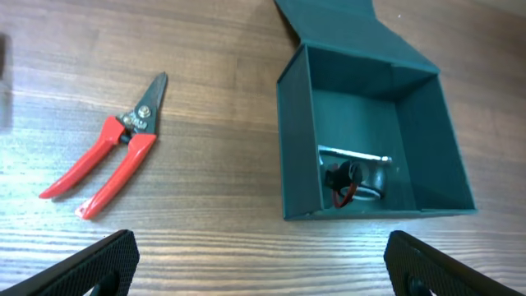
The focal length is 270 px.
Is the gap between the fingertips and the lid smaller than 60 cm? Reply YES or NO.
YES.
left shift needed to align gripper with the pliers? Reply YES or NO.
YES.
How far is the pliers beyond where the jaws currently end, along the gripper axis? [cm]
About 18 cm.
